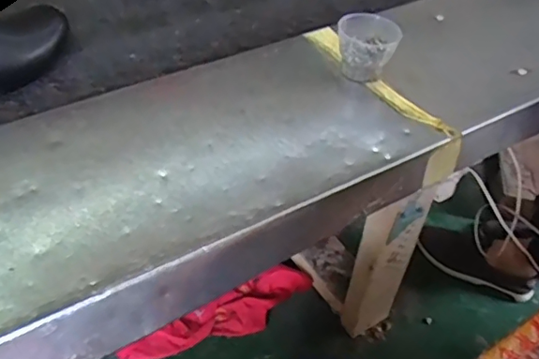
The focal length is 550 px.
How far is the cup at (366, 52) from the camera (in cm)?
57.6
